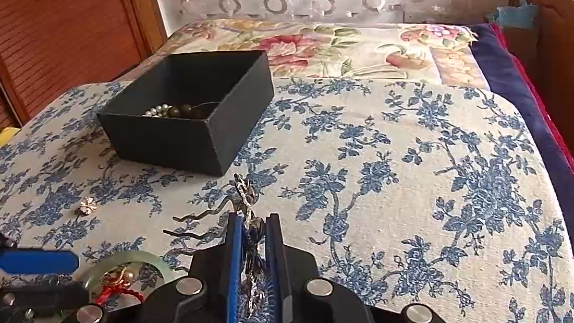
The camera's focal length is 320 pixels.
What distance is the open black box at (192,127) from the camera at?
23.6 cm
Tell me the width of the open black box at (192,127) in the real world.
16.0 cm
